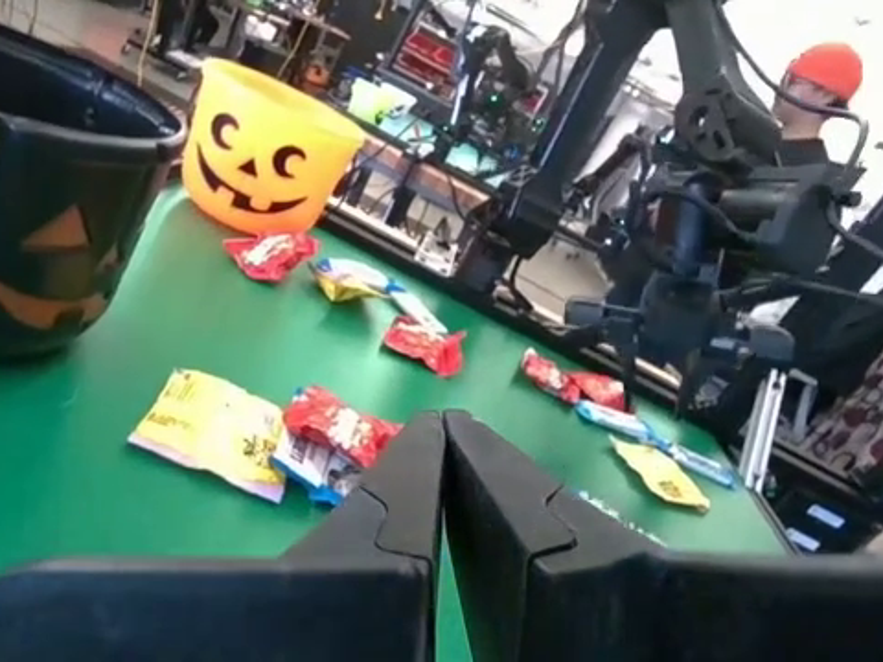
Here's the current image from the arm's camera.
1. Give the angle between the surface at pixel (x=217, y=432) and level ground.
About 4°
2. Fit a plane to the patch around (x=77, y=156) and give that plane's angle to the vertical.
About 8°
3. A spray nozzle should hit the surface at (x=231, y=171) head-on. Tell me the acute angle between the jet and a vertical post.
About 83°
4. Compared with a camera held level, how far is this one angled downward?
About 20°
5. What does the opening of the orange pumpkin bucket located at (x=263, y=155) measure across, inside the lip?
About 6.0 inches
